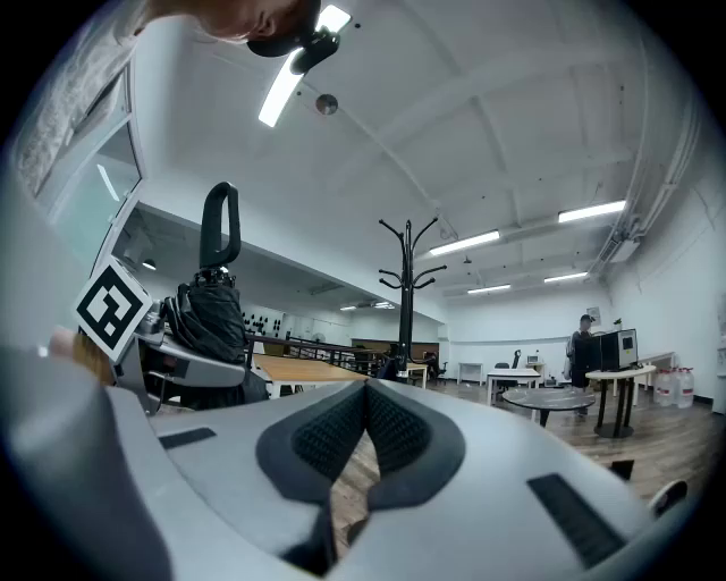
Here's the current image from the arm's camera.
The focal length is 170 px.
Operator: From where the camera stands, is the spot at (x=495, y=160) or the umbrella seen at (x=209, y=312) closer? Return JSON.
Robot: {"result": "umbrella seen at (x=209, y=312)"}
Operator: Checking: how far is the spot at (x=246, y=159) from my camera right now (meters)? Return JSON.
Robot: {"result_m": 2.045}
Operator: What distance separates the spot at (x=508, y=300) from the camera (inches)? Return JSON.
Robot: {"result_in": 198.4}
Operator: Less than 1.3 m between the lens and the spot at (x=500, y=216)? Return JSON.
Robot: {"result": false}
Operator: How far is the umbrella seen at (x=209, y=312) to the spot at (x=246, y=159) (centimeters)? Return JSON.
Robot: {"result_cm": 338.7}
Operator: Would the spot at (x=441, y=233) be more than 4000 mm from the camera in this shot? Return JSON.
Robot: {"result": false}
